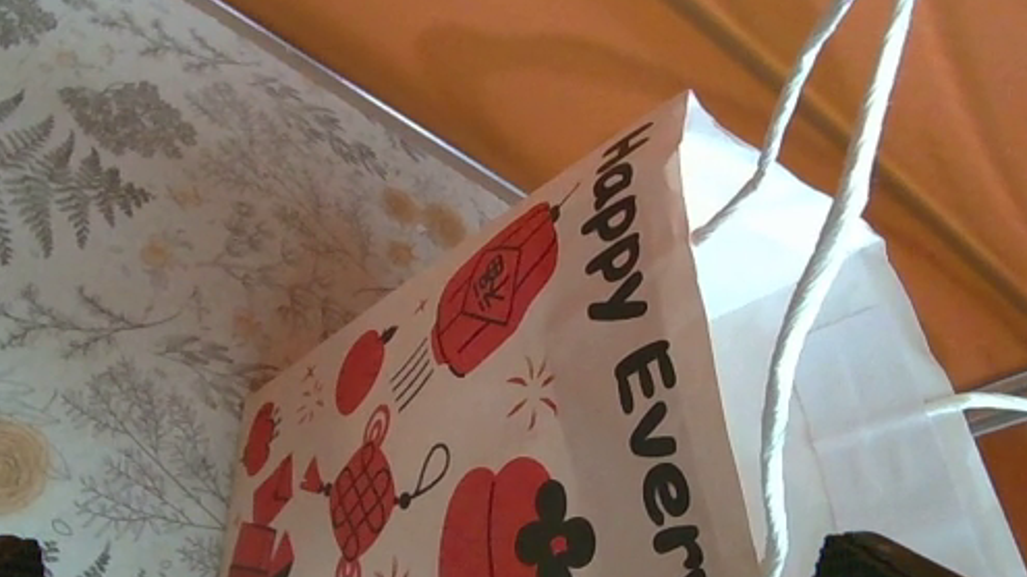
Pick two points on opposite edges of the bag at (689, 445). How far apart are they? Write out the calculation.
Physical size ~ 28.2 cm
Endpoints: (243, 445), (972, 445)
Size in the image = 972 - 243 = 729 px
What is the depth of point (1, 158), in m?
0.38
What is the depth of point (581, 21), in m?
0.56
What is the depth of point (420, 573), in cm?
23.5
